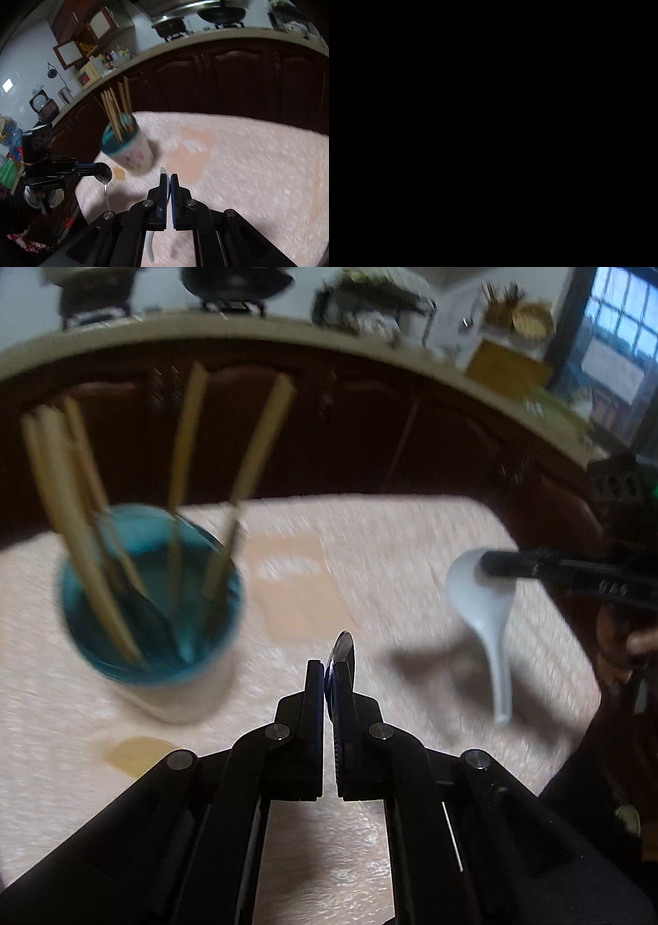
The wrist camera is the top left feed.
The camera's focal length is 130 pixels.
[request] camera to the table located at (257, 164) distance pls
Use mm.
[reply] approx. 222 millimeters
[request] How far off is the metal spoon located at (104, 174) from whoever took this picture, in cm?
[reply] approx. 22.1 centimeters
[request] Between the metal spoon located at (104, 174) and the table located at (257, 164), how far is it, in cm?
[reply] approx. 31.7 centimeters
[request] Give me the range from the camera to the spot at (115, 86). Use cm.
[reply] approx. 96.0 centimeters
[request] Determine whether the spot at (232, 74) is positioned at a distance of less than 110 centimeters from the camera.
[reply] yes
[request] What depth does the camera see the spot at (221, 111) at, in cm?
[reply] approx. 76.0 centimeters
